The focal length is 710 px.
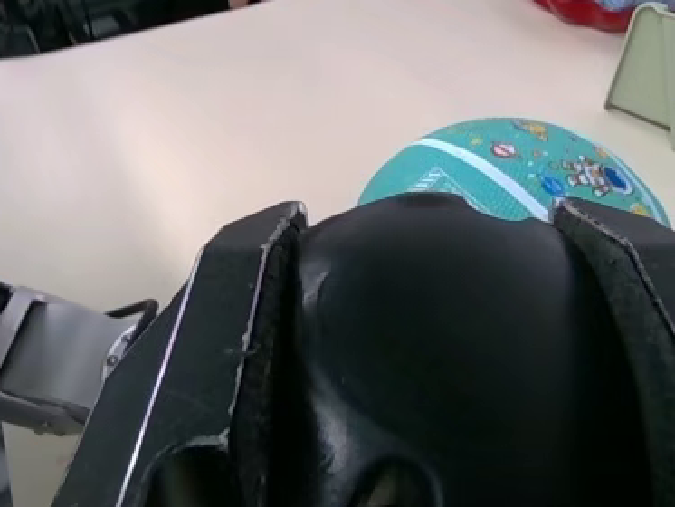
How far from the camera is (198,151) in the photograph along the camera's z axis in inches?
24.04

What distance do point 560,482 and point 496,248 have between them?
25mm

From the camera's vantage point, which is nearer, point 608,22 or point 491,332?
point 491,332

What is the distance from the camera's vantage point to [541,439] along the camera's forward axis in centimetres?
6.7

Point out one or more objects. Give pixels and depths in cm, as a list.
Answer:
- black handle [442, 384]: 6.9 cm

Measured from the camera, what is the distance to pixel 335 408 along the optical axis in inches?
2.72

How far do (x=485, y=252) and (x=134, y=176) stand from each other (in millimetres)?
544

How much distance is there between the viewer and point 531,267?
0.08 m

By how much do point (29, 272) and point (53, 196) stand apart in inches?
3.49

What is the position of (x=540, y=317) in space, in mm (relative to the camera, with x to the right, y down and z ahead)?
(21, 7, 73)

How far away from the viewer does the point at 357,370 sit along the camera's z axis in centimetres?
7.0

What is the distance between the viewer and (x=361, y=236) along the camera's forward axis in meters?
0.08

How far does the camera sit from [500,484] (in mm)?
66

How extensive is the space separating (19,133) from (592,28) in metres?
0.60

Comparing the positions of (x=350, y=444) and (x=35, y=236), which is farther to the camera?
(x=35, y=236)

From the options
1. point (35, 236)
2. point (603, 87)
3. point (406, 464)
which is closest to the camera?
point (406, 464)

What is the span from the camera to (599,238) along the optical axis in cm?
7.9

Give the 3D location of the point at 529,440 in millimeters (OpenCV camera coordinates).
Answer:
(18, 17, 67)
